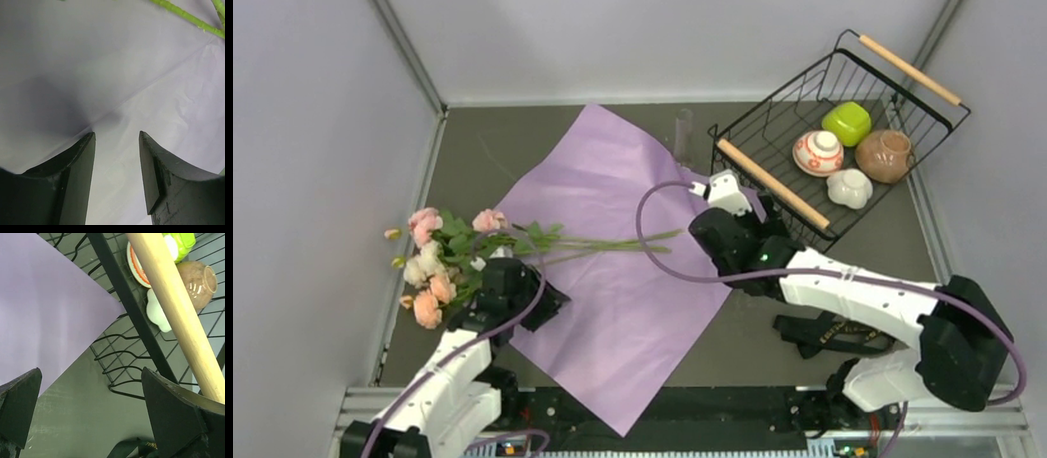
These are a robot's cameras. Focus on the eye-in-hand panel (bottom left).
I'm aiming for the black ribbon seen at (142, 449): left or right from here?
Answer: The black ribbon seen at (142, 449)? right.
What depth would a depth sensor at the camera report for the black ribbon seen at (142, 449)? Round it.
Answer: Around 13 inches.
